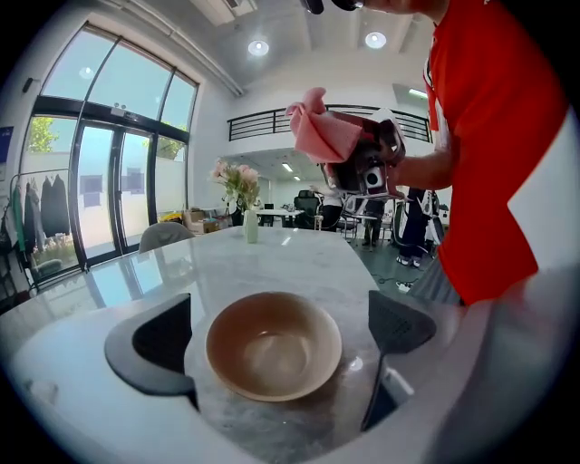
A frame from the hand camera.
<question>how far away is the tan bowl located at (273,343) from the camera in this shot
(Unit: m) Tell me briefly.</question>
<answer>0.143m or so.</answer>
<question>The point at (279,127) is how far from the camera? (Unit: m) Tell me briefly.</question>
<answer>Around 3.500m.</answer>
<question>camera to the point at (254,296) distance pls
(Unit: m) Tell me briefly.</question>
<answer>Roughly 0.164m.</answer>
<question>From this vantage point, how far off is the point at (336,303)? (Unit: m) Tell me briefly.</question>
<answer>The camera is 0.214m from the point at (336,303).</answer>
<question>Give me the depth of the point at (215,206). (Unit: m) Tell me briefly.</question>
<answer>That's 3.822m.</answer>
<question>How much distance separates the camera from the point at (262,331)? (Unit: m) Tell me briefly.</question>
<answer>Somewhere near 0.155m.</answer>
